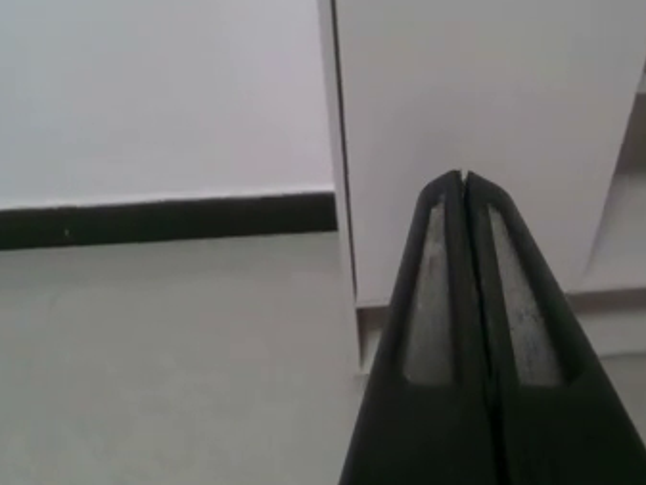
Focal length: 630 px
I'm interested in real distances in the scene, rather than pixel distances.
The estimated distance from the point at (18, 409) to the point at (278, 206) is 33.4 centimetres.
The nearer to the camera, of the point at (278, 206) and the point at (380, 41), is the point at (380, 41).
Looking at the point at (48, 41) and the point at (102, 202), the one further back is the point at (102, 202).
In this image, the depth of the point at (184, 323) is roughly 71.8 centimetres.
